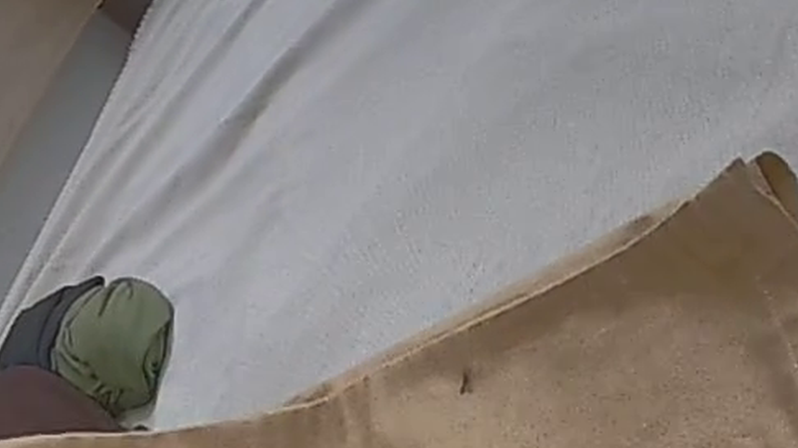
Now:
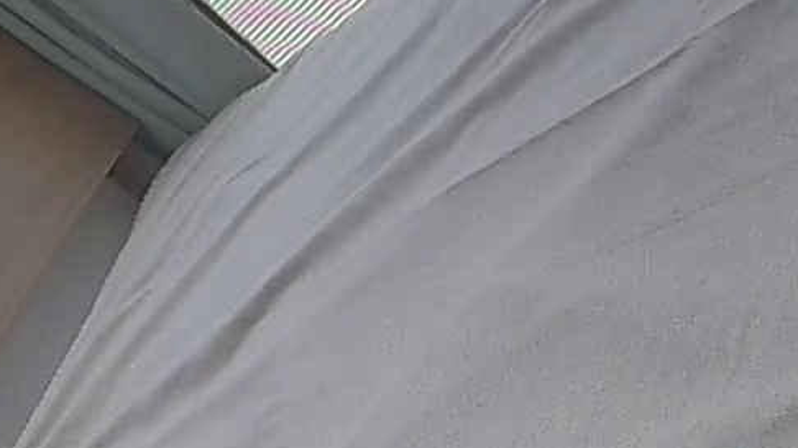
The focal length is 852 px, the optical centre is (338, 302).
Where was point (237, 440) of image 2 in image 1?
[240, 230]
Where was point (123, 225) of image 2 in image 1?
[118, 55]
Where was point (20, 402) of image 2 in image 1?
[19, 235]
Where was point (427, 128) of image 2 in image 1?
out of view
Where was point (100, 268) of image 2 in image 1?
[97, 101]
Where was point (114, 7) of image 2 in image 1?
out of view
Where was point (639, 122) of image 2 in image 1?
out of view
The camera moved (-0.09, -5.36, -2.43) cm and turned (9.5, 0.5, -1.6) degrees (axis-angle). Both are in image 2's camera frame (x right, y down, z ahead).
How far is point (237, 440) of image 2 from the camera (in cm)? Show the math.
In image 1: (240, 230)
Lens distortion: small
Corrected for the turn = (240, 230) rotated by (-9.5, -0.5, 1.6) degrees = (233, 369)
Shift in y = 369 - 440 = -71 px
Pixels from centre = 369 - 302 = 67 px
Depth = (focal length * move down - pixels from centre * move ahead) / shift = (852 * (-5.36) - 67 * (-2.43)) / (-71) = (-4566.72 - (-162.81)) / (-71) = -4403.91 / (-71) = 62.0 cm
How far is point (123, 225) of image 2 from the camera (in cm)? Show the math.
In image 1: (118, 55)
Lens distortion: too large to triangulate
Depth by eye ~ 145.0 cm
